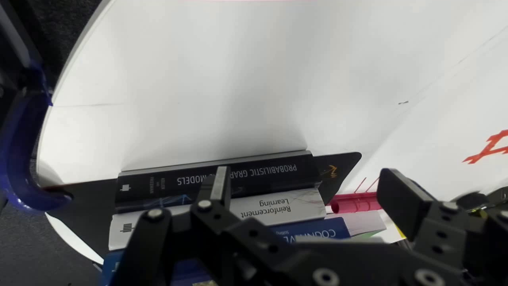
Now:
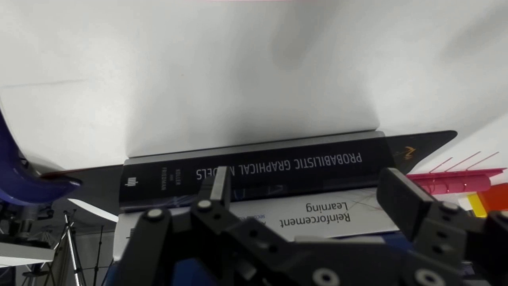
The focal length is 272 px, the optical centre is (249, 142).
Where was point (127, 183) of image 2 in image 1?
[121, 189]
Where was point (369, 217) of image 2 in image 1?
[303, 208]
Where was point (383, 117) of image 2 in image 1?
[309, 141]
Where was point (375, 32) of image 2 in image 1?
[292, 82]
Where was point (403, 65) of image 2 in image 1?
[312, 102]
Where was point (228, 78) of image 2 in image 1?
[206, 106]
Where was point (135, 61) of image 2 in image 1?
[151, 93]
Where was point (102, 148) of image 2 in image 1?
[104, 161]
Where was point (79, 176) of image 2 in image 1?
[72, 191]
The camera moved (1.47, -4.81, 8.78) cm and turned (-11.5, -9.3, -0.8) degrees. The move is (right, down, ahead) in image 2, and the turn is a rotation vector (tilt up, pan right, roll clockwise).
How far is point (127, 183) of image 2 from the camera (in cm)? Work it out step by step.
Same point in image 1: (121, 189)
Lens distortion: small
Without the rotation = (121, 189) rotated by (11.5, 9.3, 0.8) degrees = (173, 131)
Parallax in y = 131 − 183 = -52 px
Pixels from centre = 131 − 142 = -11 px
Depth = (focal length × move down − pixels from centre × move ahead) / parallax = (272 × (-4.81) − (-11) × 8.78) / (-52) = (-1308.32 − (-96.58)) / (-52) = -1211.74 / (-52) = 23.3 cm
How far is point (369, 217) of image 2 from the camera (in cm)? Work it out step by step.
Same point in image 1: (303, 208)
Lens distortion: small
Without the rotation = (303, 208) rotated by (11.5, 9.3, 0.8) degrees = (348, 155)
Parallax in y = 155 − 217 = -62 px
Pixels from centre = 155 − 142 = 13 px
Depth = (focal length × move down − pixels from centre × move ahead) / parallax = (272 × (-4.81) − 13 × 8.78) / (-62) = (-1308.32 − 114.14) / (-62) = -1422.46 / (-62) = 22.9 cm
